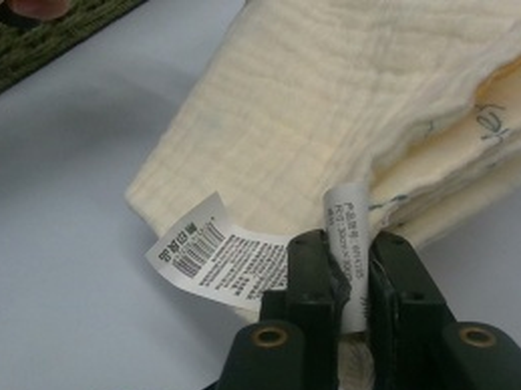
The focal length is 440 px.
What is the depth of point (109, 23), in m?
0.33
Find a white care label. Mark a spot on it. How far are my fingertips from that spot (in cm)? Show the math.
Where the fingertips would meet: pixel (341, 266), depth ≈ 11.2 cm
White care label: pixel (344, 202), depth ≈ 9.5 cm
Ahead = object depth - fingertip depth = 9.5 - 11.2 = -1.7 cm
Right of the fingertips ≈ -0.1 cm
Down from the fingertips ≈ -1.5 cm
Distance = √(ahead² + right² + down²) = √((-1.7)² + (-0.1)² + (-1.5)²) = 2.3 cm
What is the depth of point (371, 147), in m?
0.11
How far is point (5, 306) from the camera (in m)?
0.21
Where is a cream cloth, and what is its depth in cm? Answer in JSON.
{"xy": [419, 95], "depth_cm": 11.9}
